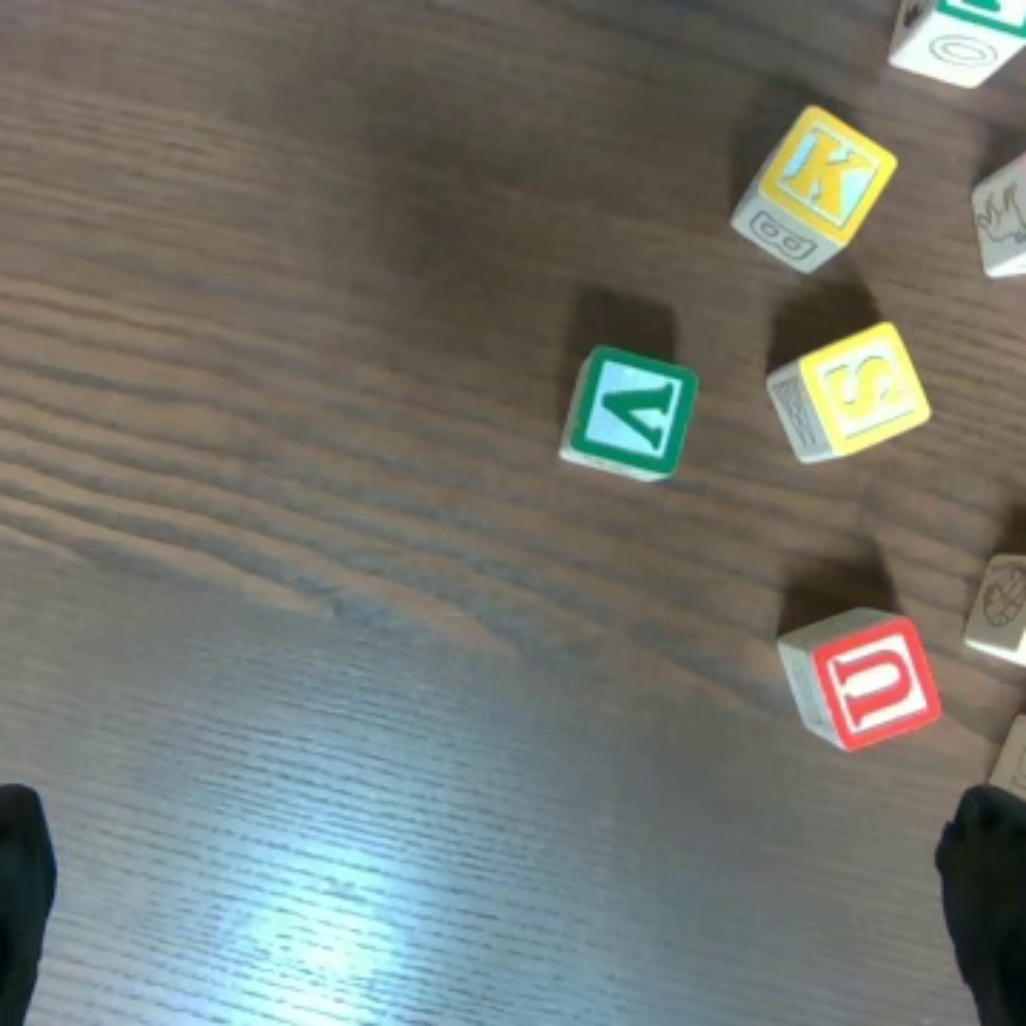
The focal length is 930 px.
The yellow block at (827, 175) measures 0.031m across.
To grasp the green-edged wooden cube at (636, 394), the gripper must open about 0.032m.
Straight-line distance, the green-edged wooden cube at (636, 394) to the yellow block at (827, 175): 0.083m.
